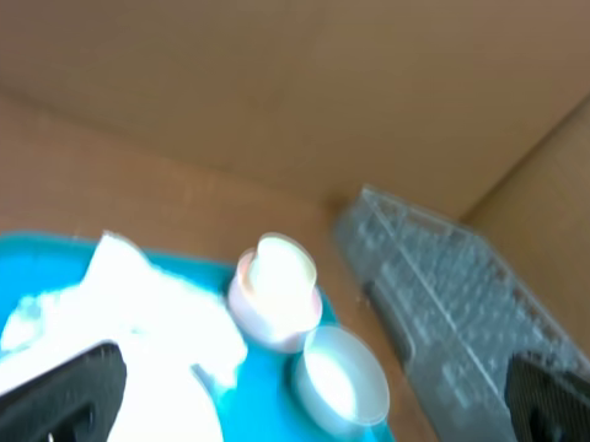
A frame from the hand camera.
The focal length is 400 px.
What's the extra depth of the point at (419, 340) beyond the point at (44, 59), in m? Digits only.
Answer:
0.084
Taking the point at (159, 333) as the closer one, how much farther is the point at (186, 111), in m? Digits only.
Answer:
0.211
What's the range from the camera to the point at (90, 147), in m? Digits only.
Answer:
0.587
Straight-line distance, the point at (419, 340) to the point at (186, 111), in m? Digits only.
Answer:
0.489
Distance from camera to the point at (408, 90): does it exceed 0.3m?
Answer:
yep
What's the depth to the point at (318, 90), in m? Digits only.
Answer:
0.654
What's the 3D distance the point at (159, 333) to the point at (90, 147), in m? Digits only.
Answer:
0.331
